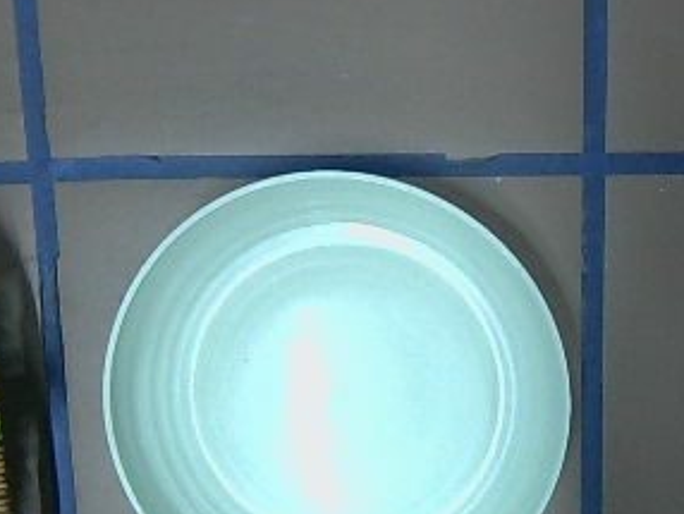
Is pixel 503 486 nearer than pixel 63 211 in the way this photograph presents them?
Yes

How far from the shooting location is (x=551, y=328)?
1.526 ft

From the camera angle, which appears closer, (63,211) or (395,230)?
(395,230)

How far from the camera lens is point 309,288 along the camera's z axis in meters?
0.495

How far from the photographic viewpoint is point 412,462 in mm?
494

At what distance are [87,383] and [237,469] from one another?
7.8cm

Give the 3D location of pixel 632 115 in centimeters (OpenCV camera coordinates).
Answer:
(12.3, -6.1, 47.4)

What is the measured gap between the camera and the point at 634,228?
1.565 ft

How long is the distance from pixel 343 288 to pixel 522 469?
111mm

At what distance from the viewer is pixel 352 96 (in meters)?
0.492

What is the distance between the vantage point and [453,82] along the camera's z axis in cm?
48.5

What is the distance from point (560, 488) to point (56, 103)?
0.276 m

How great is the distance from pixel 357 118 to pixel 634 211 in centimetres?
12.6

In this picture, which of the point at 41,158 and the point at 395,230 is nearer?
the point at 395,230

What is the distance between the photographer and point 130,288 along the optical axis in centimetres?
49.0

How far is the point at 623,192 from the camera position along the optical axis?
1.564 ft

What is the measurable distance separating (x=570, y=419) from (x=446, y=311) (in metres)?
0.074

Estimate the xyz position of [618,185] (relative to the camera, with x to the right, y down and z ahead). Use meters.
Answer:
(0.118, -0.032, 0.477)

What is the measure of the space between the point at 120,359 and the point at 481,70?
19.7cm

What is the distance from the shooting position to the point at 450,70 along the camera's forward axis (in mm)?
485

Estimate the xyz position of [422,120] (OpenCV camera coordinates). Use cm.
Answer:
(3.5, -5.8, 48.8)
